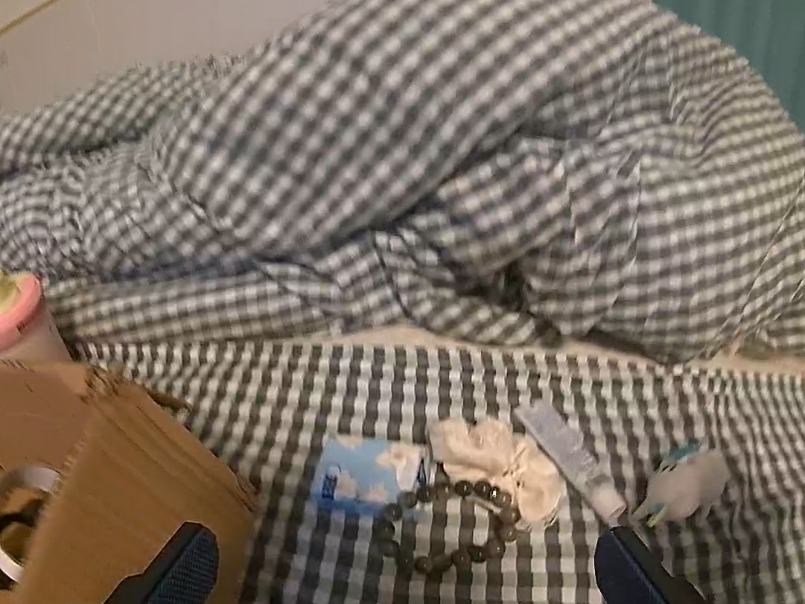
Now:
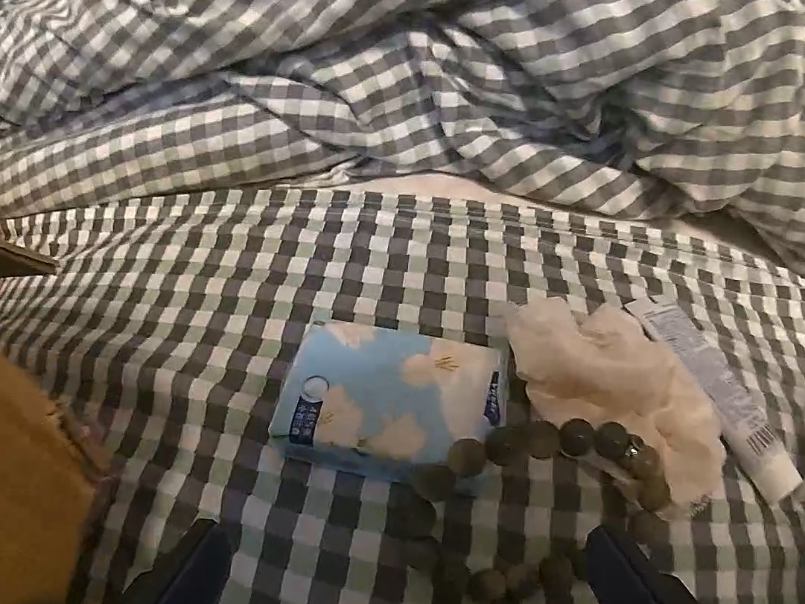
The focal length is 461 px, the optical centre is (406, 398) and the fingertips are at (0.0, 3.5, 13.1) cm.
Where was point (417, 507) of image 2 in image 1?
[386, 526]
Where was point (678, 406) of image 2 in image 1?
[530, 468]
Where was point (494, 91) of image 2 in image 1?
[433, 267]
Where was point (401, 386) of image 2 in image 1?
[376, 468]
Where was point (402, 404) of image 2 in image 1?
[377, 477]
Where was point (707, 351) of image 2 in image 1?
[566, 432]
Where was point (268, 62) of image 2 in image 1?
[284, 254]
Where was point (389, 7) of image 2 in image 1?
[360, 225]
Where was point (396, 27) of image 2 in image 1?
[366, 231]
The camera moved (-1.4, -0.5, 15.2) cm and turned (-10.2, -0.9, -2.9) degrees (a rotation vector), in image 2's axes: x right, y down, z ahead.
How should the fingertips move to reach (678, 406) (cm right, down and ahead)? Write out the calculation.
In image 1: (530, 468)
Lens distortion: too large to triangulate
Depth by eye ≈ 14.6 cm
Right of the camera ≈ 9.9 cm
Down from the camera ≈ 0.3 cm
From the fingertips = (right, down, depth) − fingertips = (9.9, 0.3, 14.6) − (0.0, 3.5, 13.1) = (9.9, -3.2, 1.5) cm
Would closing now pinch that exact spot? no
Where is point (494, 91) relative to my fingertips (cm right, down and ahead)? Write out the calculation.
In image 1: (433, 267)
Lens distortion: too large to triangulate
Depth by eye ≈ 21.8 cm
Right of the camera ≈ 5.1 cm
Down from the camera ≈ -17.6 cm
From the fingertips = (right, down, depth) − fingertips = (5.1, -17.6, 21.8) − (0.0, 3.5, 13.1) = (5.1, -21.1, 8.7) cm
Would closing now pinch that exact spot? no
